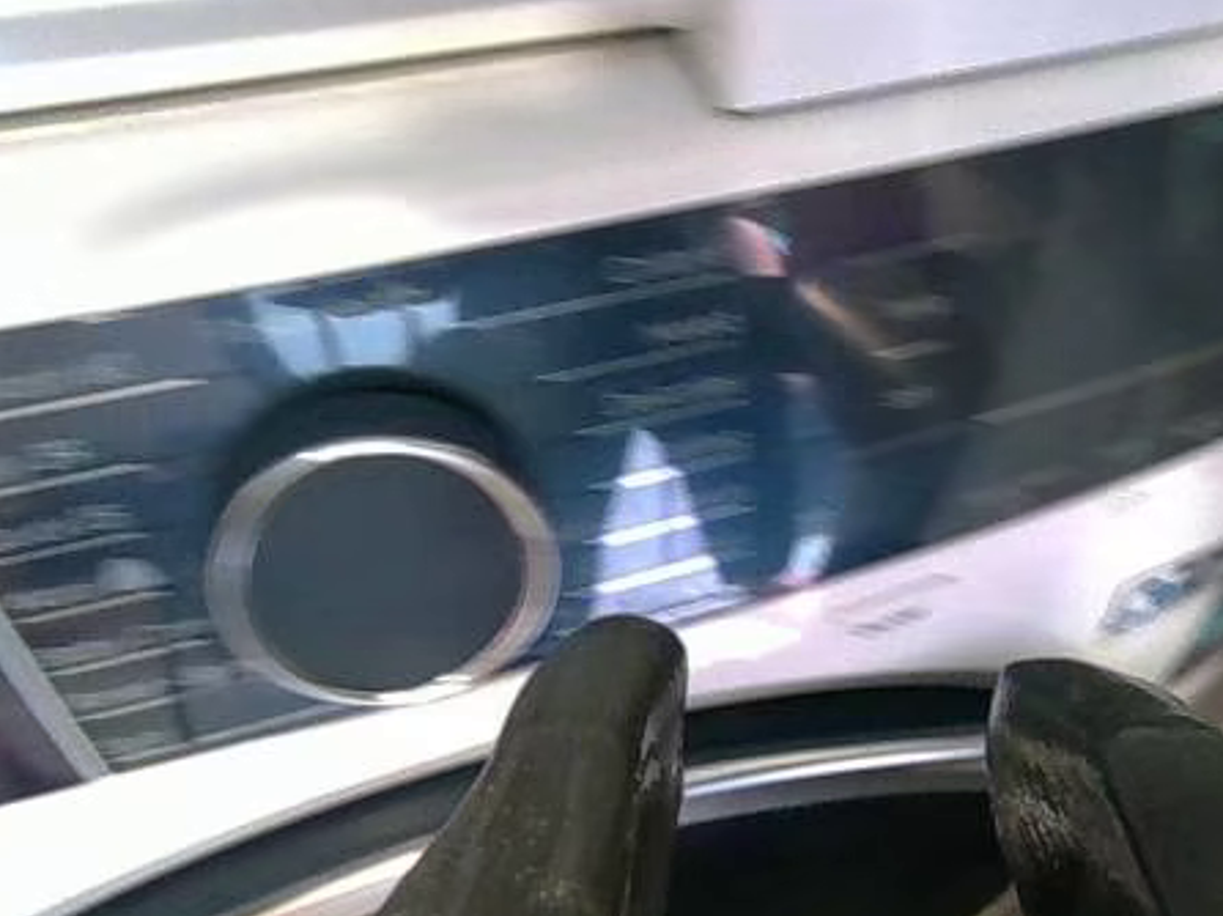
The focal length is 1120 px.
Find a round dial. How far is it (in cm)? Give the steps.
Pixel: (382, 566)
Endpoints: (209, 570), (558, 570)
Size in pixels = 558 - 209 = 349 px
Real size ≈ 5.5 cm
Depth = focal length · real size / size in pixels = 1120 · 5.5 / 349 = 17.7 cm
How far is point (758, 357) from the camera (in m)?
0.20
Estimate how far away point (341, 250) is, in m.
0.16
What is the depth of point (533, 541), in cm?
19.0
